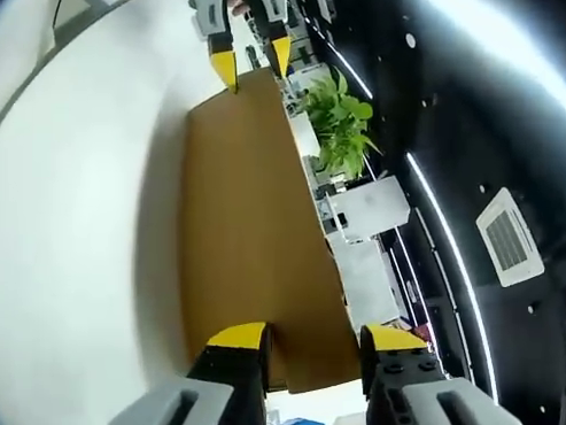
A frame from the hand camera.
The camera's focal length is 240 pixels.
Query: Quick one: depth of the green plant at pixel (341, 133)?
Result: 28.5 inches
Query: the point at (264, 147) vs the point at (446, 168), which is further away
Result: The point at (446, 168)
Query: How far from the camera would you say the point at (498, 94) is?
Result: 52.3 inches
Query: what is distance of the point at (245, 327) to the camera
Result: 4.1 inches
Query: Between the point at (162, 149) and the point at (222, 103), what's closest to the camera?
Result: The point at (162, 149)
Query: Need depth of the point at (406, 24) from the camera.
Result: 83.8 inches
